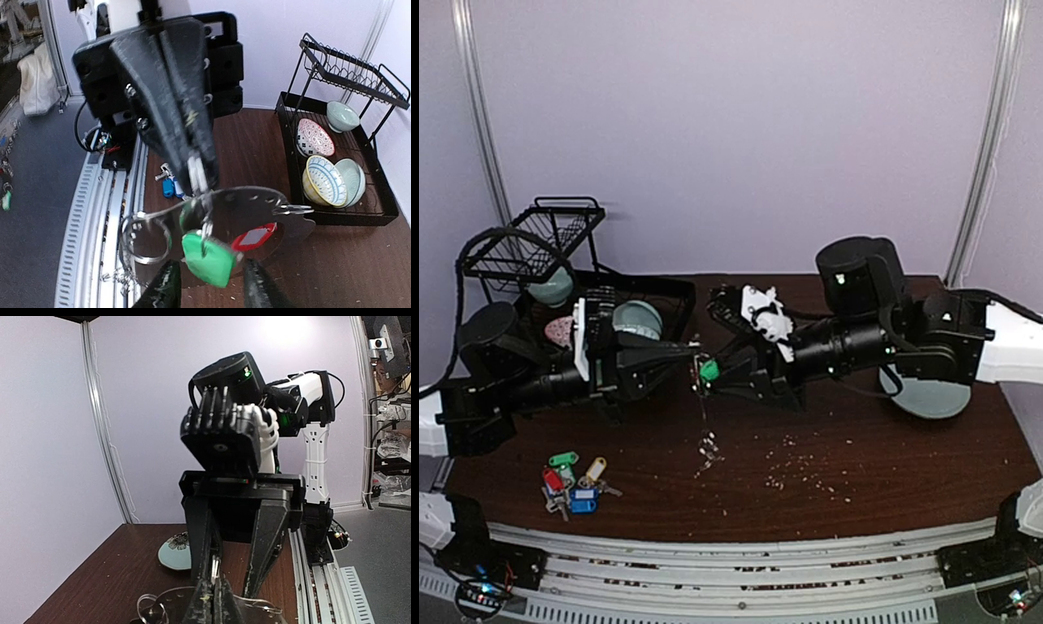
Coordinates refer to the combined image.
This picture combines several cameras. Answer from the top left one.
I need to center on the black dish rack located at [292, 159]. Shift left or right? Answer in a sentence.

Horizontally, the black dish rack located at [292, 159] is offset from the gripper to the right.

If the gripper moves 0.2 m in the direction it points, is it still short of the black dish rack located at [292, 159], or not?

yep

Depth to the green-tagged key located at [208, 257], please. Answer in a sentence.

The estimated depth of the green-tagged key located at [208, 257] from the camera is 0.08 m.

